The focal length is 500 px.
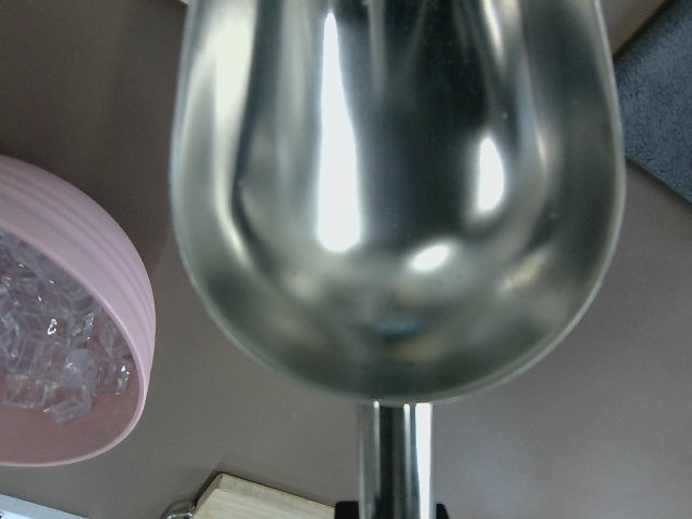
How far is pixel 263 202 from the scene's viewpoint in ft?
0.385

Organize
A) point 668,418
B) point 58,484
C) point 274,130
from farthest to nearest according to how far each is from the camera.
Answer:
point 58,484 → point 668,418 → point 274,130

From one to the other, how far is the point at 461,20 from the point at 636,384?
35.7cm

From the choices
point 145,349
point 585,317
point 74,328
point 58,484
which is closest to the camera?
point 145,349

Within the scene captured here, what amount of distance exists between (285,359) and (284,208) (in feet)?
0.115

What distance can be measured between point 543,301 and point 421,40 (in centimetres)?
7.2

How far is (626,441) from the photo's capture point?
0.426 m

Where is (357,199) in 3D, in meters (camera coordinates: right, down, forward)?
(0.002, -0.014, 0.119)

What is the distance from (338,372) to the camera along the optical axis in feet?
0.360

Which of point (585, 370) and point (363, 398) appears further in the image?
point (585, 370)

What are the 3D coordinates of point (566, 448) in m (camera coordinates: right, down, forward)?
(0.190, 0.165, 0.434)

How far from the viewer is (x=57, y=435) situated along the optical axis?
0.314m

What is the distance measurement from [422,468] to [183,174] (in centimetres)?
8.6

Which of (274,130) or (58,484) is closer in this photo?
(274,130)

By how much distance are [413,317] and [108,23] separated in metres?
0.227

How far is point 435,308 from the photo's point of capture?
11.7 cm

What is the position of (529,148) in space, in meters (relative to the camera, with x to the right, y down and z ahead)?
(0.046, -0.028, 0.127)

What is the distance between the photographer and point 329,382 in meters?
0.109

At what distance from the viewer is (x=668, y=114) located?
25.3cm

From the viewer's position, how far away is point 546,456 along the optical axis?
1.451 ft

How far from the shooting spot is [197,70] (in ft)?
0.428

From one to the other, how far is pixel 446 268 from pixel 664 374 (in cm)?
34.6

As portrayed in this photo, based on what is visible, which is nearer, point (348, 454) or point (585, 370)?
point (585, 370)
